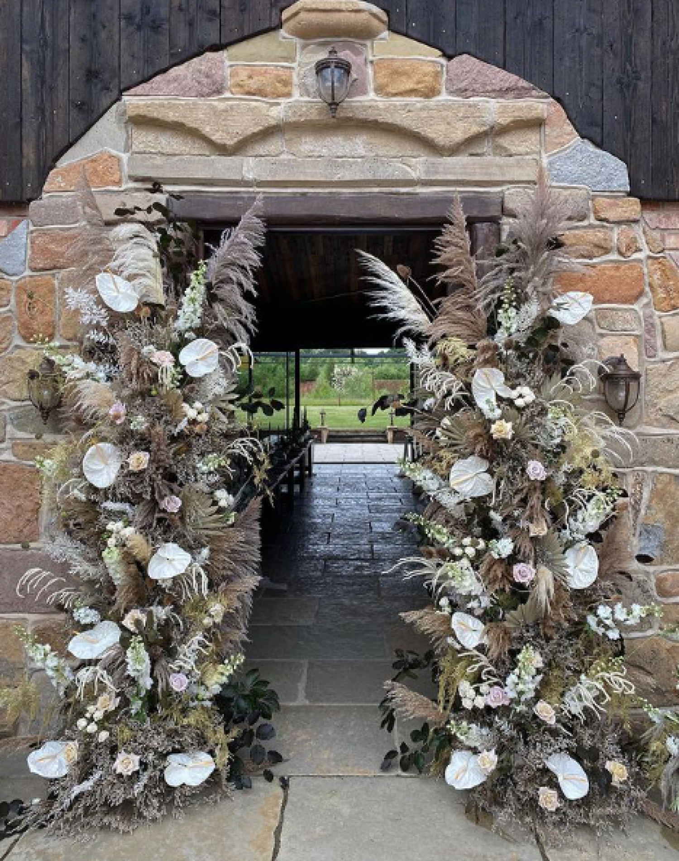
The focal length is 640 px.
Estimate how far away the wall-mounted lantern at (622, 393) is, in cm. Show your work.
Opposite edges: (607, 358), (622, 424)
Real size: about 26.0 cm
Size in pixels = sqrt((622 - 607)^2 + (424 - 358)^2) = 68 px
Distance = focal length * real size / size in pixels = 640 * 26.0 / 68 = 244.7 cm
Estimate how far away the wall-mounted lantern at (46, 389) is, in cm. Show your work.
Opposite edges: (42, 358), (46, 422)
Real size: about 24.0 cm
Size in pixels = sqrt((46 - 42)^2 + (422 - 358)^2) = 64 px
Distance = focal length * real size / size in pixels = 640 * 24.0 / 64 = 240.0 cm
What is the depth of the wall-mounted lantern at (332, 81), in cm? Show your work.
Opposite edges: (332, 47), (332, 116)
Real size: about 25.6 cm
Size in pixels = 116 - 47 = 69 px
Distance = focal length * real size / size in pixels = 640 * 25.6 / 69 = 237.4 cm
